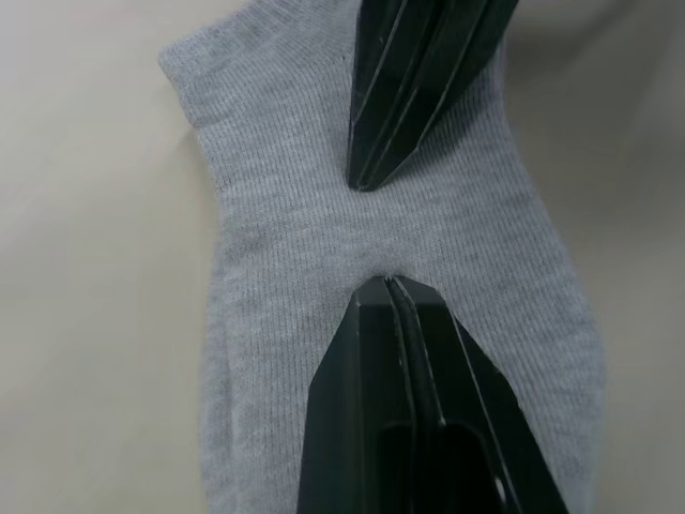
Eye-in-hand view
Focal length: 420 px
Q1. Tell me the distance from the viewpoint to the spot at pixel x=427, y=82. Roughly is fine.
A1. That's 3 inches.

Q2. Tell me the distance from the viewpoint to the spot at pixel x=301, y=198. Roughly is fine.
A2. That's 4 inches.

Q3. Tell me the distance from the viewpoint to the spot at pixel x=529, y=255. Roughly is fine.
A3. That's 4 inches.

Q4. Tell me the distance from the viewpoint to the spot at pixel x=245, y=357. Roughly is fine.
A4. That's 4 inches.

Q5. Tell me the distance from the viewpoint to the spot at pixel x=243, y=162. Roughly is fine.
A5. That's 4 inches.

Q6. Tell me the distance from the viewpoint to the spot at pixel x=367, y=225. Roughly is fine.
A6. That's 4 inches.

